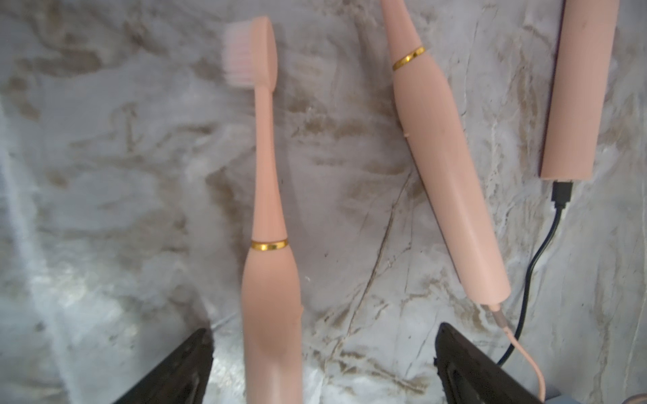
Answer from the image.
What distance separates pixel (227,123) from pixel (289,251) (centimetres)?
approx. 5.4 cm
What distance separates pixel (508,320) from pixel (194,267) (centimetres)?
approx. 22.3 cm
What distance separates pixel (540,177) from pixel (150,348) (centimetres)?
approx. 25.1 cm
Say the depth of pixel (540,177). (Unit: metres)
approx. 0.165 m
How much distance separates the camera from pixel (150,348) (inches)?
approx. 3.5 in
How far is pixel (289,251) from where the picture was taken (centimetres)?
approx. 8.8 cm
